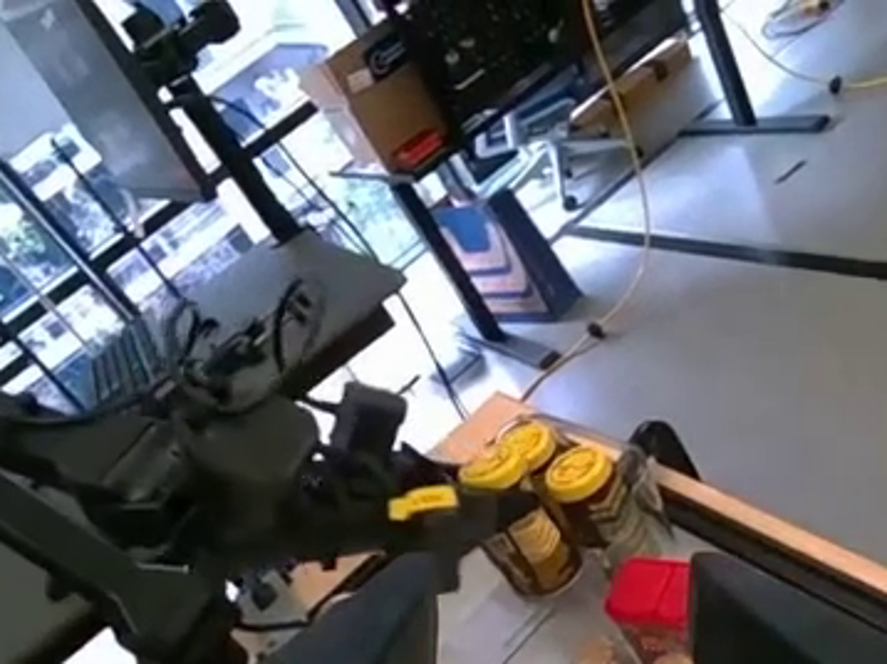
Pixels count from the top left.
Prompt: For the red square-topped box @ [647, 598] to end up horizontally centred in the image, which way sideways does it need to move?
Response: left

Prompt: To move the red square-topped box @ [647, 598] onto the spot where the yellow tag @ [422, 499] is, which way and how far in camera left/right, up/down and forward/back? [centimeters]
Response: left by 13.9, up by 6.5 and back by 3.5

